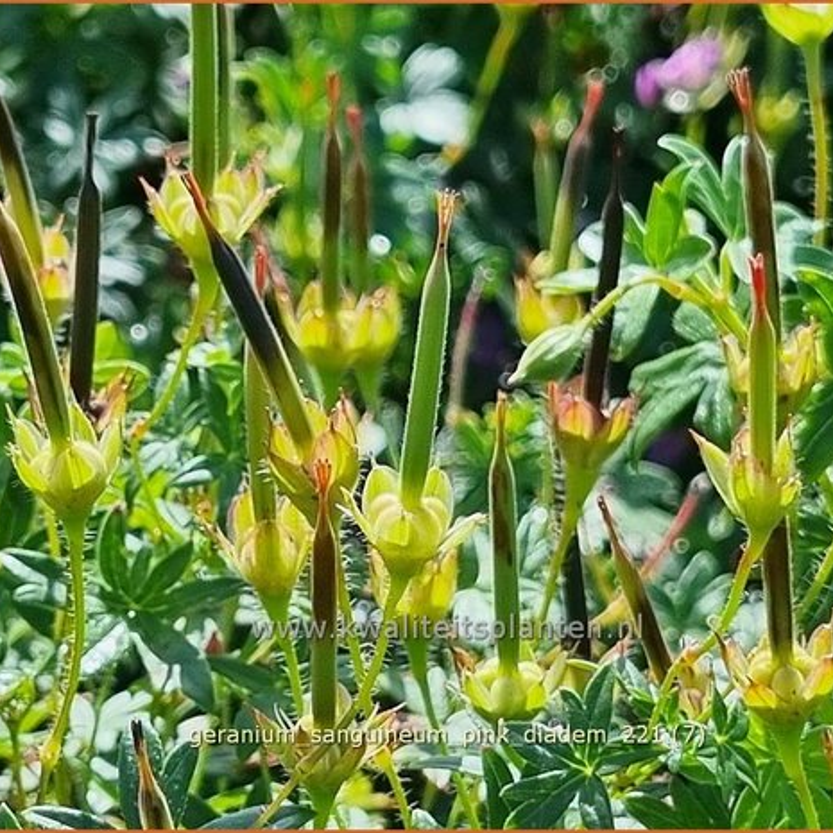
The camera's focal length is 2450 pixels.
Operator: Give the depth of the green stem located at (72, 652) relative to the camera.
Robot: 28.1 centimetres.
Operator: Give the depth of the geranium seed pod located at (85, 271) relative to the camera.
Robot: 28.9 centimetres.
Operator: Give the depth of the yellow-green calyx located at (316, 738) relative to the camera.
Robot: 26.5 centimetres.
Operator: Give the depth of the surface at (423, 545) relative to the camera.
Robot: 26.3 centimetres.
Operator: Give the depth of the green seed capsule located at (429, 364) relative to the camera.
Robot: 25.7 centimetres.
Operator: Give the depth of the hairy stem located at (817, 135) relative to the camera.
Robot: 32.4 centimetres.
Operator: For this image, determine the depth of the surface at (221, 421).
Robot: 33.3 centimetres.
